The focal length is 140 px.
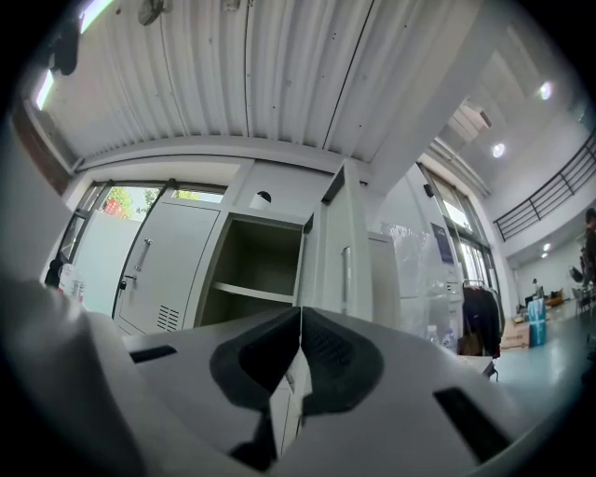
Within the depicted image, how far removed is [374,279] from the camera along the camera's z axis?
393mm

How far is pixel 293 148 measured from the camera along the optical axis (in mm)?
1156

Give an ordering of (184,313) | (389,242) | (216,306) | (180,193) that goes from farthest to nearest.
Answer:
1. (180,193)
2. (389,242)
3. (216,306)
4. (184,313)

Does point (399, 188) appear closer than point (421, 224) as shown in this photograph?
No

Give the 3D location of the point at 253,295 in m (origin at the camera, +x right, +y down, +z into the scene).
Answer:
(-0.129, 0.162, 0.371)

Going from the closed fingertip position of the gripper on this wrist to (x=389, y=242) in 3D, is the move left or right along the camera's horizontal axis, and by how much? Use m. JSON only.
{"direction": "right", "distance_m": 0.334}

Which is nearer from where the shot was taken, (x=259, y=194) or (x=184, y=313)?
(x=184, y=313)

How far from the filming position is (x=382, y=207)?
1.184 m

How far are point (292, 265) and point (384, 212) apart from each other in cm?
103.7

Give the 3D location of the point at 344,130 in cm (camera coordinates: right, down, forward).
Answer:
(39.1, -94.0, 102.6)

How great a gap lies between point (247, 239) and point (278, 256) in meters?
0.156

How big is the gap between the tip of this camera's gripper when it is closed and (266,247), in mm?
489

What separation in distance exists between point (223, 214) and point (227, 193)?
70.0 cm

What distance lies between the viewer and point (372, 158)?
1.194 metres

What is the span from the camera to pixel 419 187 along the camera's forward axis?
4.883ft

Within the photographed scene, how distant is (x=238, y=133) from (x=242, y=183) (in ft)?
1.999

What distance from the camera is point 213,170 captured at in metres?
1.179

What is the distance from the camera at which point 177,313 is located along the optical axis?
10.62 inches

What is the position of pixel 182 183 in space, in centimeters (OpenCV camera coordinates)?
(-136.6, -65.0, 131.4)

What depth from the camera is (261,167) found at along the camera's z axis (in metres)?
1.172

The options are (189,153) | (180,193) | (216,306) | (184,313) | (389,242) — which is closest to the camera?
(184,313)

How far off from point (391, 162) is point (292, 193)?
0.874 m

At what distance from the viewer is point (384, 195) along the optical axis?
4.149 ft

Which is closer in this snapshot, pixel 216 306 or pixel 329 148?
pixel 216 306

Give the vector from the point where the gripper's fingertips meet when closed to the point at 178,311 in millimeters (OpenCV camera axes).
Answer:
(-306, 136, 166)

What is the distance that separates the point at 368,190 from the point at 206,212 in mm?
1341

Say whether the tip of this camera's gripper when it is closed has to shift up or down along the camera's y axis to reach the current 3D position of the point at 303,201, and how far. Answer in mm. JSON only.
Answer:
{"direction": "up", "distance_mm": 341}
